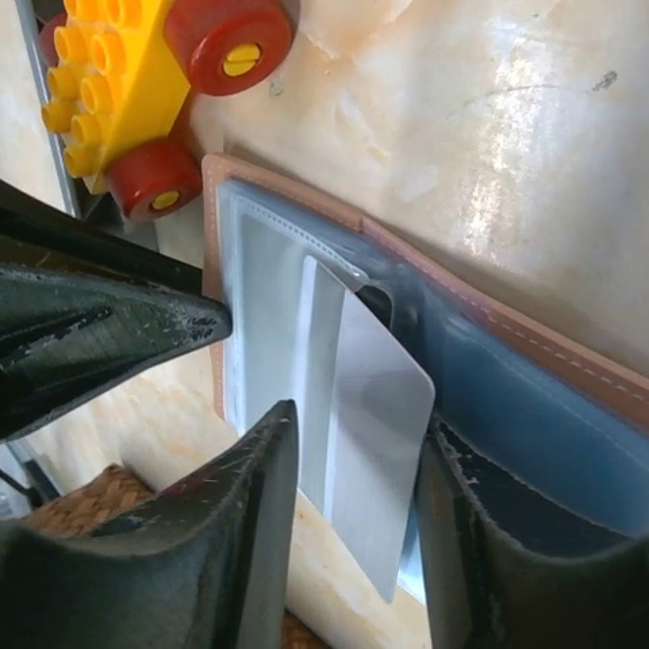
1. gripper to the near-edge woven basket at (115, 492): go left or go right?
Left.
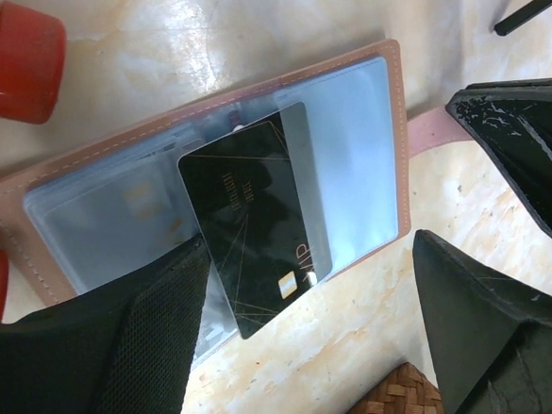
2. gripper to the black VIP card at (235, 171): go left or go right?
Left.
